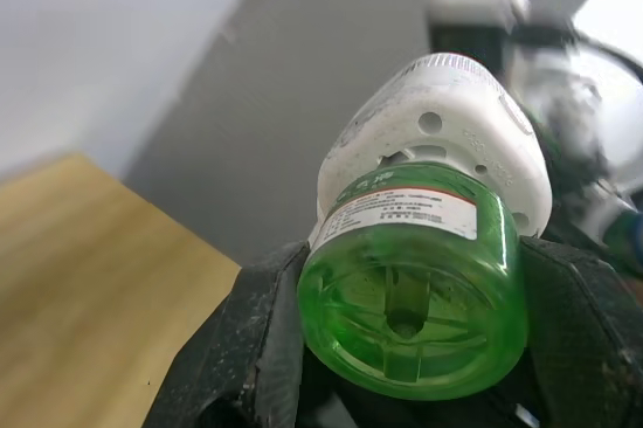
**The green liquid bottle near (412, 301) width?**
approx. 0.042 m

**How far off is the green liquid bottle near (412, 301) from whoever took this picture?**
approx. 0.088 m

